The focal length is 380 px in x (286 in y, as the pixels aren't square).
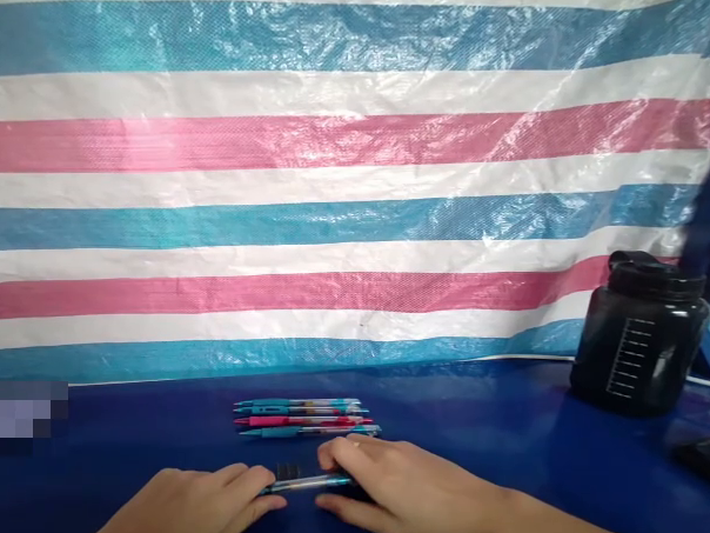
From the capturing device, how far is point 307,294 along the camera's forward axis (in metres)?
0.539

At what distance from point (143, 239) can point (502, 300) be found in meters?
0.496

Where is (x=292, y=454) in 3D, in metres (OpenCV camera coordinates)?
(-0.061, 0.234, 0.366)

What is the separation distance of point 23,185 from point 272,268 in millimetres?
338

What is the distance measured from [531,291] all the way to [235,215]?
1.390ft

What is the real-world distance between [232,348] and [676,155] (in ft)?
2.252

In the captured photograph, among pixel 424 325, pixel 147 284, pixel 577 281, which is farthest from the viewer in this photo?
pixel 577 281

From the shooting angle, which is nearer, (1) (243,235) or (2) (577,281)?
(1) (243,235)

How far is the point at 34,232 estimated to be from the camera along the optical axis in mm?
427

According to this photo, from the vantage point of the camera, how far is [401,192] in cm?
49.4

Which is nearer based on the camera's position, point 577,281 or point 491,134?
point 491,134

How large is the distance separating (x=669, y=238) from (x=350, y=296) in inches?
17.91

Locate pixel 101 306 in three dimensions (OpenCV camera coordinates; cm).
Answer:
(-35.9, 7.8, 49.1)

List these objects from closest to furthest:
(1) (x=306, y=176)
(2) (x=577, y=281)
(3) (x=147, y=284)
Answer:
1. (1) (x=306, y=176)
2. (3) (x=147, y=284)
3. (2) (x=577, y=281)

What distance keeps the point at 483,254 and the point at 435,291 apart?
0.292 ft

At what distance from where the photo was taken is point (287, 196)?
17.79 inches

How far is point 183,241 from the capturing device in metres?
0.464

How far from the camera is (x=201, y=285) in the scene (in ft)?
1.655

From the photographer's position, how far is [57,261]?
451 mm

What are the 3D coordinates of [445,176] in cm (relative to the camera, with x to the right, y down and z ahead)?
(11.4, -15.4, 50.1)

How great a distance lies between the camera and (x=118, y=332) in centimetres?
50.7

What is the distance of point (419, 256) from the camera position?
55.0cm
